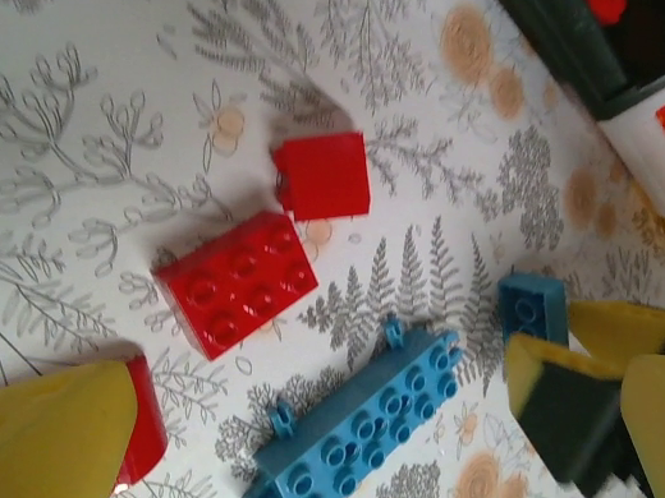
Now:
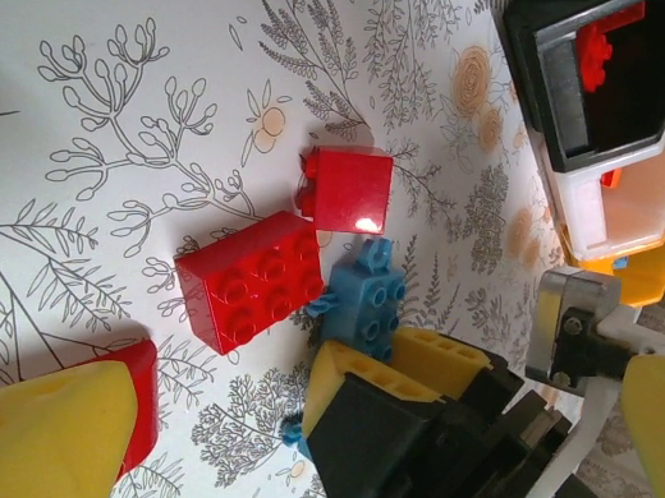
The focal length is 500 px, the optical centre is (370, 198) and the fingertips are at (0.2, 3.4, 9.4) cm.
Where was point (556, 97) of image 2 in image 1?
[569, 37]
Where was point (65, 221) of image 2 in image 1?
[26, 248]
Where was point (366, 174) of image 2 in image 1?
[339, 156]
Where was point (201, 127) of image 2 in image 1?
[150, 138]
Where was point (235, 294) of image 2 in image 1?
[205, 296]
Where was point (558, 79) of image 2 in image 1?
[563, 16]
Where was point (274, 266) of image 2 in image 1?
[245, 263]
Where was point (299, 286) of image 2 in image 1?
[283, 281]
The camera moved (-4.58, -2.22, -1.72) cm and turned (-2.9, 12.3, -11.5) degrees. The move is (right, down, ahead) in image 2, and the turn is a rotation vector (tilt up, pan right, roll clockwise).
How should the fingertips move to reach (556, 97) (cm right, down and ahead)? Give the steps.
Match in image 1: (569, 37)
Lens distortion: small
With the camera's turn undone = (569, 37) rotated by (2.9, -12.3, 11.5) degrees = (484, 51)
Disparity in x = 484 - 556 = -72 px
Pixels from centre = 484 - 370 = 114 px
Depth = (focal length × move right - pixels from centre × move ahead) / disparity = (500 × (-4.58) - 114 × (-1.72)) / (-72) = (-2290 - (-196.08)) / (-72) = -2093.92 / (-72) = 29.1 cm
Right of the camera = (x - centre x) × depth / focal length = (556 - 370) × 29.1 / 500 = 10.8 cm
Down from the camera = (y - centre y) × depth / focal length = (97 - 198) × 29.1 / 500 = -5.9 cm
From the fingertips = (right, down, depth) - fingertips = (10.8, -5.9, 29.1) - (0.2, 3.4, 9.4) = (10.6, -9.3, 19.7) cm
Would the fingertips close on that exact spot? no
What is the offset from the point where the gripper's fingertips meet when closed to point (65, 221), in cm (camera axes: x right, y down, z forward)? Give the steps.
Match in image 1: (26, 248)
Lens distortion: small
With the camera's turn undone = (26, 248) rotated by (2.9, -12.3, 11.5) degrees = (-163, 134)
Disparity in x = -163 - 65 = -228 px
Pixels from centre = -163 - 370 = -533 px
Depth = (focal length × move right - pixels from centre × move ahead) / disparity = (500 × (-4.58) - (-533) × (-1.72)) / (-228) = (-2290 - 916.76) / (-228) = -3206.76 / (-228) = 14.1 cm
Right of the camera = (x - centre x) × depth / focal length = (65 - 370) × 14.1 / 500 = -8.6 cm
Down from the camera = (y - centre y) × depth / focal length = (221 - 198) × 14.1 / 500 = 0.6 cm
From the fingertips = (right, down, depth) - fingertips = (-8.6, 0.6, 14.1) - (0.2, 3.4, 9.4) = (-8.8, -2.8, 4.7) cm
Would the fingertips close on that exact spot? no
